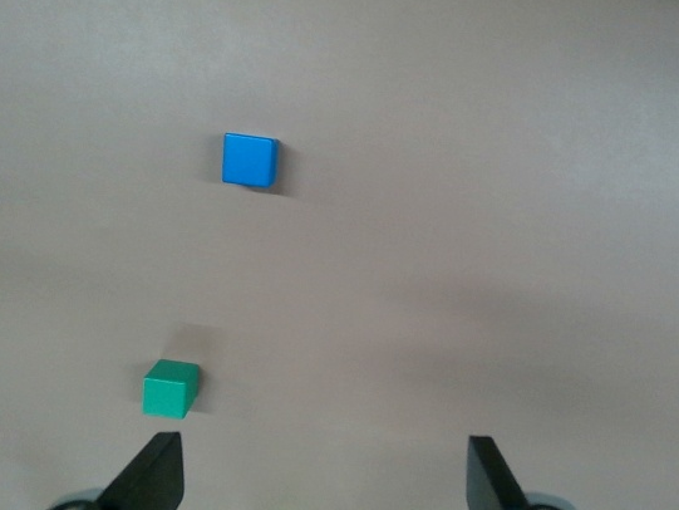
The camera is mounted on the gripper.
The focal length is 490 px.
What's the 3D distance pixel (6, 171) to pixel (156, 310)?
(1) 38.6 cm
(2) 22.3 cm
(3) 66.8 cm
2
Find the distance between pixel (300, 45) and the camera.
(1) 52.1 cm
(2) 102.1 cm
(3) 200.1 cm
1
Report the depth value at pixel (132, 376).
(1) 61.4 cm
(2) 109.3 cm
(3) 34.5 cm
1
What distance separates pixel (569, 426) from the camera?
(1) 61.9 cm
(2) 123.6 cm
1
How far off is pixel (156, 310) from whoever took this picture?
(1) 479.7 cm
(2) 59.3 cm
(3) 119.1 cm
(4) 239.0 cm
2
